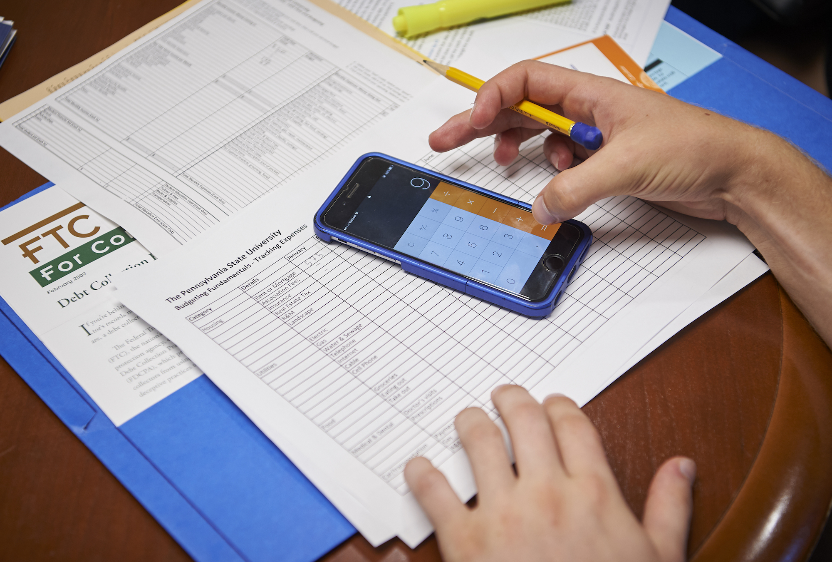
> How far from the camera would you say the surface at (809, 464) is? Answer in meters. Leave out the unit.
0.264
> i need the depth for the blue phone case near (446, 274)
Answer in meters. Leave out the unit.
0.316
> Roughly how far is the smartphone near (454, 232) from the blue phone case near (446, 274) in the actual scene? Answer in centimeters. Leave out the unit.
2.8
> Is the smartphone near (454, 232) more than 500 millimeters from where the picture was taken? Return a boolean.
False
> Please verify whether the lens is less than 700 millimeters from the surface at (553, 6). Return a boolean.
True
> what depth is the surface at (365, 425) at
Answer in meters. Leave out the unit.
0.285
